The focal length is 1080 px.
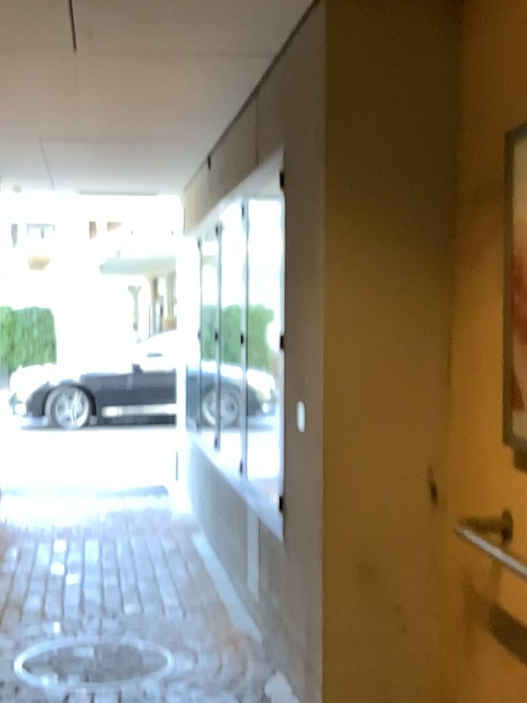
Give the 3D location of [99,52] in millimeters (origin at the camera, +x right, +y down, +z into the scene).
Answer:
(-664, -1213, 4321)

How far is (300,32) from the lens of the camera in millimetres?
3970

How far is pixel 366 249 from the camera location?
3.75 meters

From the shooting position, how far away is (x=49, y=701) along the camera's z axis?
160 inches

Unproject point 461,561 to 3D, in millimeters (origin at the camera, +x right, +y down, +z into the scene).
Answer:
(636, 672, 3533)

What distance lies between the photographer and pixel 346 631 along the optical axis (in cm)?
381

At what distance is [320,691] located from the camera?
12.7 ft

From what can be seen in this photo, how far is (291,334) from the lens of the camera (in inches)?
169

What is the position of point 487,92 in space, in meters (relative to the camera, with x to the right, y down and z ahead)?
(0.72, -0.84, 3.52)

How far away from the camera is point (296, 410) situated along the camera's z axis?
4.25m

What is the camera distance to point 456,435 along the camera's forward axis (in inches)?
145

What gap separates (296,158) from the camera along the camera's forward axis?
4178 millimetres
